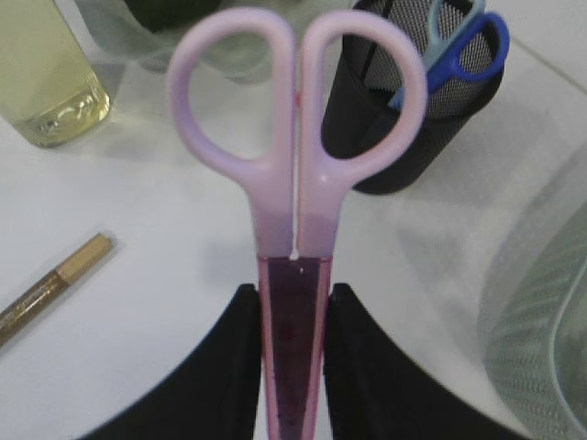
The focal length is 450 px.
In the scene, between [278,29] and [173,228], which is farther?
[173,228]

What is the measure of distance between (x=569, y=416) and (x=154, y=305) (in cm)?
21.9

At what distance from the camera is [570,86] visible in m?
0.35

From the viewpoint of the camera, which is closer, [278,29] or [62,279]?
[278,29]

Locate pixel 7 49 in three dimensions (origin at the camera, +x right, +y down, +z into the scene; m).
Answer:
(-0.142, -0.075, 0.224)

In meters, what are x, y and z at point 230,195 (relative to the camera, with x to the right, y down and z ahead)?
(-0.043, -0.004, 0.302)

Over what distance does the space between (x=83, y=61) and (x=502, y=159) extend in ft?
0.93

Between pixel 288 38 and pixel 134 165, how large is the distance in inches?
9.43

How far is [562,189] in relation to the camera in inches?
12.57

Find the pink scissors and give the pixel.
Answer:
(295, 211)

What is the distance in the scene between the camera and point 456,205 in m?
0.31

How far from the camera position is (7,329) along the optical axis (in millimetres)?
260

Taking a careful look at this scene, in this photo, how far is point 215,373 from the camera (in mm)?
77

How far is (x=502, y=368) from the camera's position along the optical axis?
0.796 feet

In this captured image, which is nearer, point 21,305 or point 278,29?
point 278,29

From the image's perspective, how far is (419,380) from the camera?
7.4cm

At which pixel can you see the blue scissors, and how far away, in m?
[459, 50], 0.220 m

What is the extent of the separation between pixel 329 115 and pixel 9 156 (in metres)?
0.21

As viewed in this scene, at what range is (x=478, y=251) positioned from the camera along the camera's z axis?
301 mm
